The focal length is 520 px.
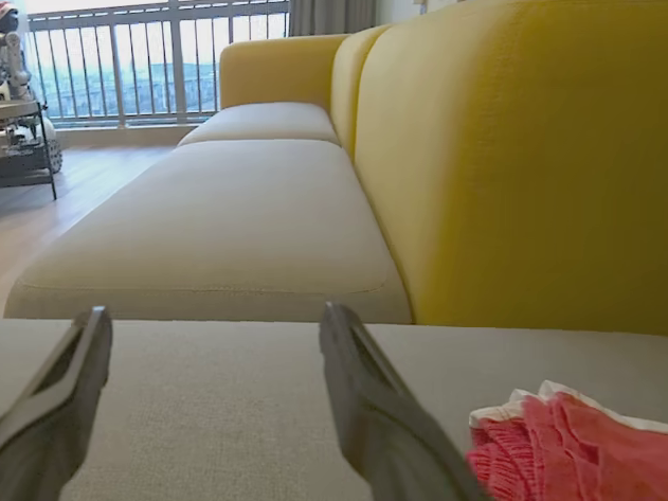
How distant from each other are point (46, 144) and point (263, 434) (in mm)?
2816

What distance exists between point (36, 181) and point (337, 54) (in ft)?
5.29

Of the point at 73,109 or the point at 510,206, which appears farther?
the point at 73,109

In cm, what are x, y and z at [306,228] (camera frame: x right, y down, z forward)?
(-4.4, -3.4, 83.0)

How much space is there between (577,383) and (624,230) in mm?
237

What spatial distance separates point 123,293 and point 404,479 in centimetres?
64.0

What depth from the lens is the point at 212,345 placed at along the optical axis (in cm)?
43.6

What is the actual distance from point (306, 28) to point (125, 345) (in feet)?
11.53

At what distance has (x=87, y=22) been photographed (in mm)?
3675

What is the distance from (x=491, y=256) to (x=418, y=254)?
0.11 m

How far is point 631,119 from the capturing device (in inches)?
22.48

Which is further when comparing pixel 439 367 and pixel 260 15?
pixel 260 15

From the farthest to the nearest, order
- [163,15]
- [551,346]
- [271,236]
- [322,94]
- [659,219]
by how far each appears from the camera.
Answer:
1. [163,15]
2. [322,94]
3. [271,236]
4. [659,219]
5. [551,346]

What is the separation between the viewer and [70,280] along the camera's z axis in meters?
0.66

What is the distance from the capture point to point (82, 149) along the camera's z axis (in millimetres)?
3624

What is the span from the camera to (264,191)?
103.5cm

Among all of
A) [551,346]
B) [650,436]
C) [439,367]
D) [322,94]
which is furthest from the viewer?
[322,94]

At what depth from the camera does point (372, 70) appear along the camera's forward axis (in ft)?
4.42

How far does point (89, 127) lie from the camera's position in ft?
12.83

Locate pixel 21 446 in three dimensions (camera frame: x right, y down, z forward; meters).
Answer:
(-0.043, 0.028, 0.065)

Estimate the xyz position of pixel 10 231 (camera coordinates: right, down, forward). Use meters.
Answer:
(-1.270, -0.083, 1.861)

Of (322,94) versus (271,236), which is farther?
(322,94)

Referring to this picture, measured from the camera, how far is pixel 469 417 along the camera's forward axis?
332mm
